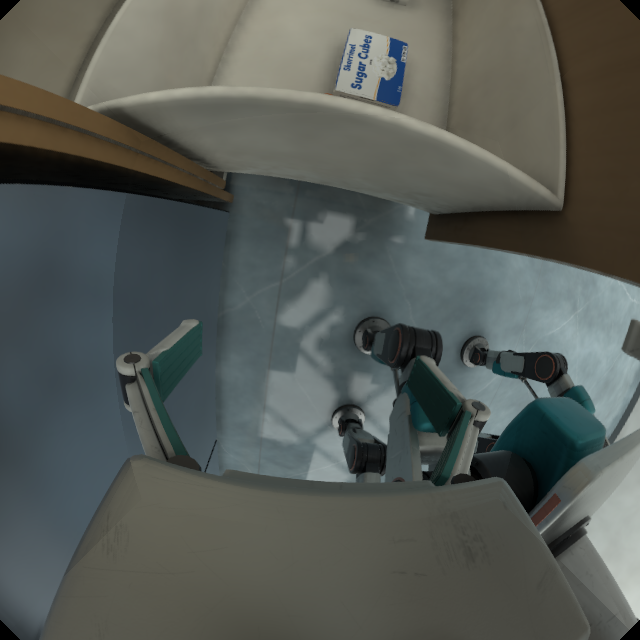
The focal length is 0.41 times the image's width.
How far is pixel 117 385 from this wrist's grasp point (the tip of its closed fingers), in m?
0.210

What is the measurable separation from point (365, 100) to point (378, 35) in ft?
0.534

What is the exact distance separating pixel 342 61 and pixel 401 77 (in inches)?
4.06

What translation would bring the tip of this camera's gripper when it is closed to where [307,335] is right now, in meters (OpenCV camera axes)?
(-0.024, 0.014, 0.467)

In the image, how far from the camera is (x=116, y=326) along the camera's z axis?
20.3 cm

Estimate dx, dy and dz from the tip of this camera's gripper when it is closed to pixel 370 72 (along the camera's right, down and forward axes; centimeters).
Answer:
(9.0, -43.5, 12.6)

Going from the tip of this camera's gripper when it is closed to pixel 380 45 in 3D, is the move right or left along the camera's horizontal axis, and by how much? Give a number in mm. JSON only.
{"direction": "right", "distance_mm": 112}

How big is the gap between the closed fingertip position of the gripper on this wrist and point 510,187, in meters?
0.232

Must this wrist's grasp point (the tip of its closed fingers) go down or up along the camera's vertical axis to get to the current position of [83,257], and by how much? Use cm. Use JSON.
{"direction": "up", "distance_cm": 7.2}

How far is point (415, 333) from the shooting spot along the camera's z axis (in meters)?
0.347

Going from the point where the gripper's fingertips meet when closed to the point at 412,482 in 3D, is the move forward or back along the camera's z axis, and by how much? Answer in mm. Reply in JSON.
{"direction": "back", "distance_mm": 114}

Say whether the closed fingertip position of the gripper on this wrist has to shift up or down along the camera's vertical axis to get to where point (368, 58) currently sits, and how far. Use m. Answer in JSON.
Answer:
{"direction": "up", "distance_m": 0.467}

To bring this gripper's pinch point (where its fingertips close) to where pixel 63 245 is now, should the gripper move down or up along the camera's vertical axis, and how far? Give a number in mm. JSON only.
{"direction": "up", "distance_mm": 75}

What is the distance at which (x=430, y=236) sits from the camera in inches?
18.08

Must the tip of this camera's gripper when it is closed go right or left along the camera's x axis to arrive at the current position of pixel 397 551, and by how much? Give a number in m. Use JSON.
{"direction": "right", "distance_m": 0.020}

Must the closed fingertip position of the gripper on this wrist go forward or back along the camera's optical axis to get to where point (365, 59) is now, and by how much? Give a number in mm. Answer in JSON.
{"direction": "forward", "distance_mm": 116}

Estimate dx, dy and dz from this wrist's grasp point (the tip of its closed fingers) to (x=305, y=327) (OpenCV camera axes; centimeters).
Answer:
(-2.8, -0.6, 46.0)

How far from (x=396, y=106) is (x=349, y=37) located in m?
0.169

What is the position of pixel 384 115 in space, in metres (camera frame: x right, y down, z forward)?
(0.044, -0.140, 0.139)

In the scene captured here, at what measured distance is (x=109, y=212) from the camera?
159mm
